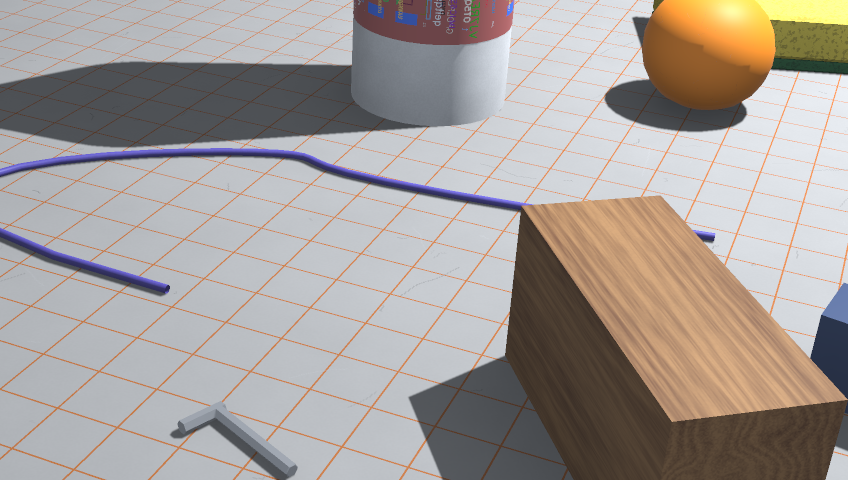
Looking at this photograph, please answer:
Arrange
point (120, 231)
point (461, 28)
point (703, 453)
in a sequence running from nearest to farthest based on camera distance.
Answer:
1. point (703, 453)
2. point (120, 231)
3. point (461, 28)

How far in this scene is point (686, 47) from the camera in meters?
0.575

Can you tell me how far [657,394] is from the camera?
300 mm

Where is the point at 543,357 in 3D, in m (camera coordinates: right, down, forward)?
(0.037, 0.036, 0.375)

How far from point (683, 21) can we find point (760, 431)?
1.039ft

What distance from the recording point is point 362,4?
1.850 ft

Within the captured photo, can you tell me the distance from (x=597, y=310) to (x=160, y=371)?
0.146 metres

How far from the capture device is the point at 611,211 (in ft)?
1.259

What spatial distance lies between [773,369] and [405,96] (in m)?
0.290

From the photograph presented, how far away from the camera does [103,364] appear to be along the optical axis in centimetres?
39.4

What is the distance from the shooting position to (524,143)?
0.562m

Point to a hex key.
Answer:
(239, 431)

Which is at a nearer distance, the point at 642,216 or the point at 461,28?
the point at 642,216

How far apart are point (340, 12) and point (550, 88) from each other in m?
0.150

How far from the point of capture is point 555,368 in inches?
14.38

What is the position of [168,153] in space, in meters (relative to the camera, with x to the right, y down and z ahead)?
(-0.110, -0.037, 0.526)

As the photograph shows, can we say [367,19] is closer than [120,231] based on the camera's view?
No

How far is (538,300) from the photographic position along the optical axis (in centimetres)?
37.5
